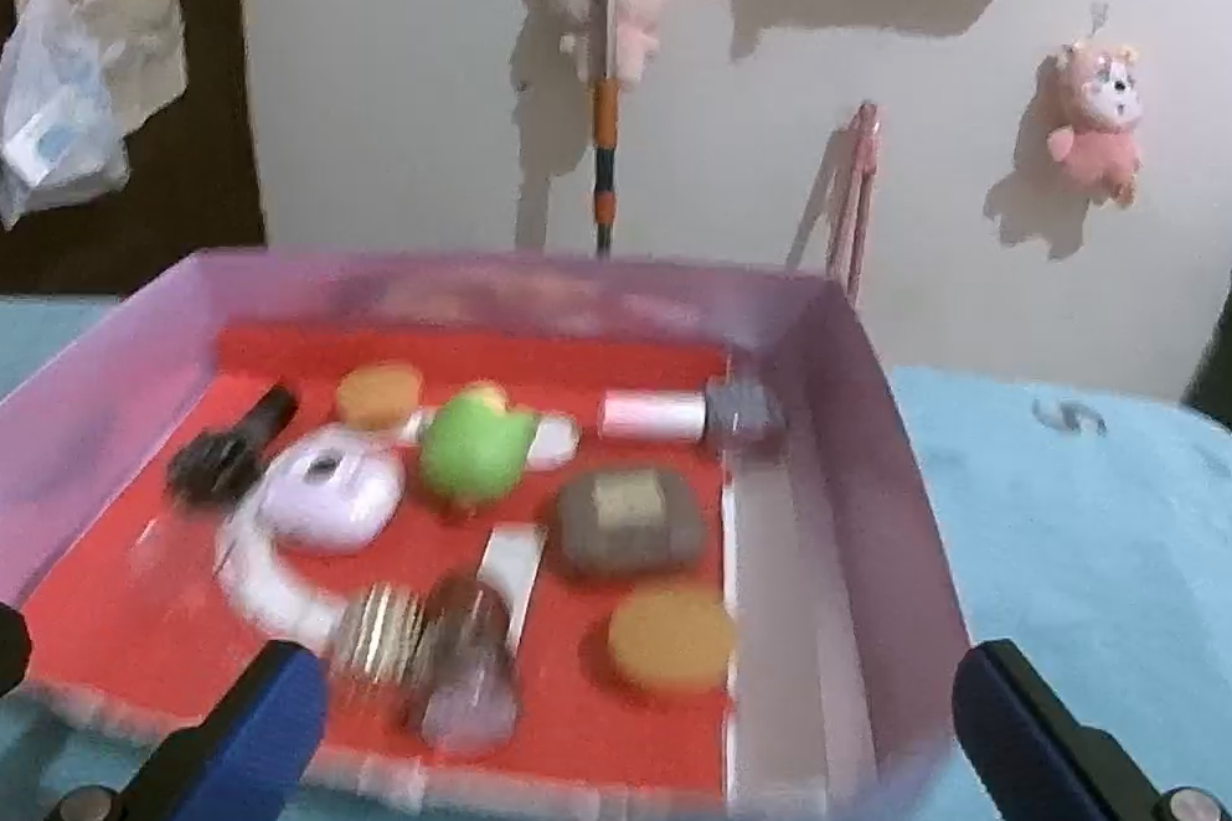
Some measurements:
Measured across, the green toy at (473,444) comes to 3.9 centimetres.
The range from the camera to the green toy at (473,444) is 27.1 centimetres.
